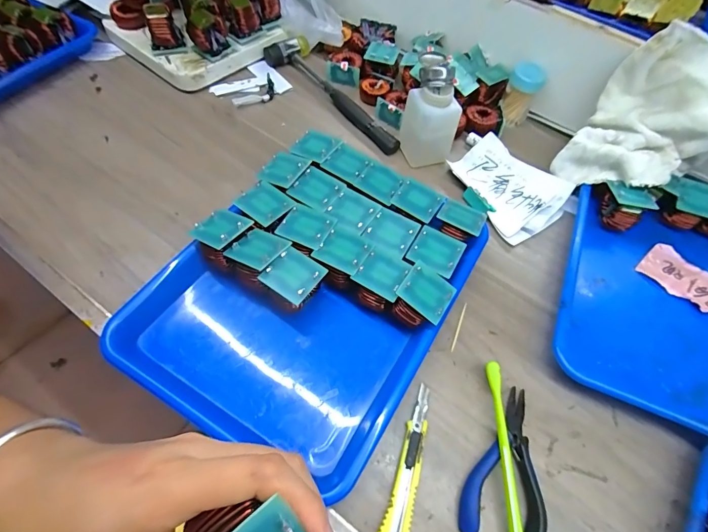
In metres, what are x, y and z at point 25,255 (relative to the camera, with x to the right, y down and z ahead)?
(-0.336, -0.010, 0.396)

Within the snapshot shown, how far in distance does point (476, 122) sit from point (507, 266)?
0.23 meters

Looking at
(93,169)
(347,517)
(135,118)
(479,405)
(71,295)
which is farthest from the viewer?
(135,118)

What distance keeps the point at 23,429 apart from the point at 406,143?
45.8cm

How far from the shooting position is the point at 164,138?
0.51 meters

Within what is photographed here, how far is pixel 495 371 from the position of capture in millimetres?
333

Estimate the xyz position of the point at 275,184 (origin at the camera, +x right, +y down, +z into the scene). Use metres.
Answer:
(-0.083, -0.086, 0.407)

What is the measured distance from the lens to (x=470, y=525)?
0.916 feet

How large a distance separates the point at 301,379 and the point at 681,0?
992 mm

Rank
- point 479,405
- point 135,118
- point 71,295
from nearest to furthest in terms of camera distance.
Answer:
point 479,405, point 71,295, point 135,118

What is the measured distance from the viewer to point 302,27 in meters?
0.60

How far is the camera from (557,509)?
29.4 cm

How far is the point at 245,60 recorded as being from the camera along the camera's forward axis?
590 mm

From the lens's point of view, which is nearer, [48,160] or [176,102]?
[48,160]

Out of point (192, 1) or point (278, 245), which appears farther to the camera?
point (192, 1)

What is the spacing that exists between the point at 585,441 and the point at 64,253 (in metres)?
0.54

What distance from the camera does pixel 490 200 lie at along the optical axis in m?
0.48

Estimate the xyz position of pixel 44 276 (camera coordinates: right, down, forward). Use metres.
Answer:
(-0.307, 0.011, 0.382)

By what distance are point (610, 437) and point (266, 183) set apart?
416 millimetres

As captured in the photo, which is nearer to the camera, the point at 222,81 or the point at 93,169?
the point at 93,169

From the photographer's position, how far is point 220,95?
22.28 inches

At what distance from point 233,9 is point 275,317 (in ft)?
1.53

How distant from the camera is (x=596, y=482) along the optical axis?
307mm
